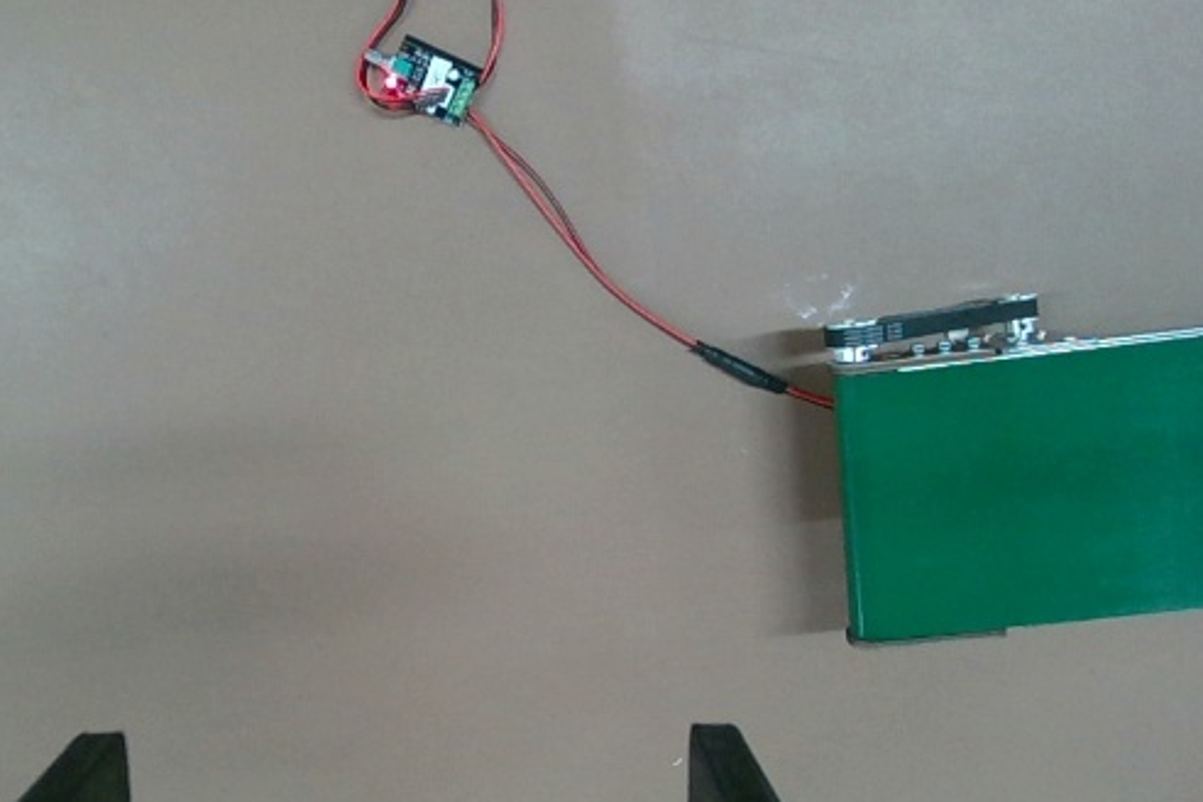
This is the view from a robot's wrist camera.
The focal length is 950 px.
More than 2 cm wide: is that true of the small circuit board at <431, 74>? Reply YES or NO.
YES.

From the image, estimate how long the small circuit board at <431, 74> really is.
Approx. 5.0 cm.

What's the range from the camera to the small circuit board at <431, 74>?
Approx. 53.7 cm.

